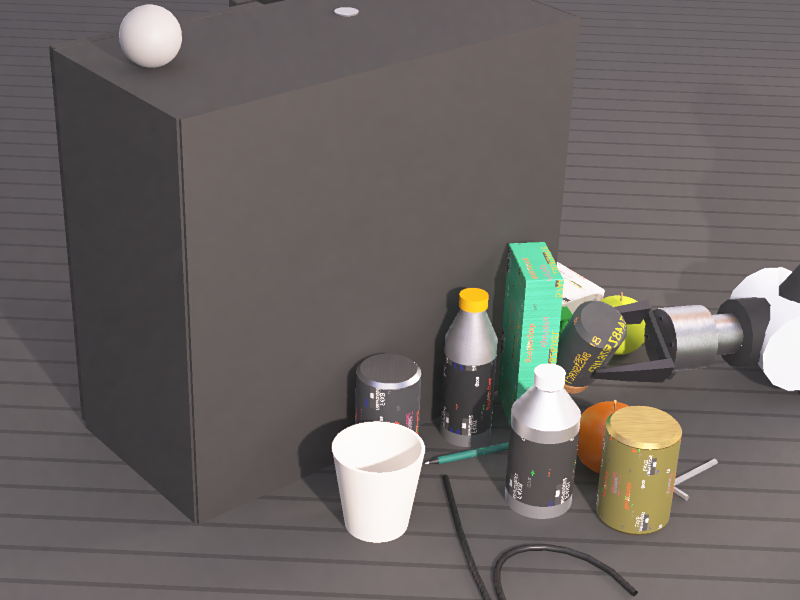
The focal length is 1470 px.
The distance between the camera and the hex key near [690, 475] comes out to 1.55 meters.
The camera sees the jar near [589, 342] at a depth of 1.55 meters.
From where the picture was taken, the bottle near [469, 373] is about 1.54 meters away.
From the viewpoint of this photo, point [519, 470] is 1.46 meters away.
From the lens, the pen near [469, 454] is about 1.56 meters away.
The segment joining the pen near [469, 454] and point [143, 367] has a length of 0.36 meters.
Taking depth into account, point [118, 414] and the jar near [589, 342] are 0.50 meters apart.
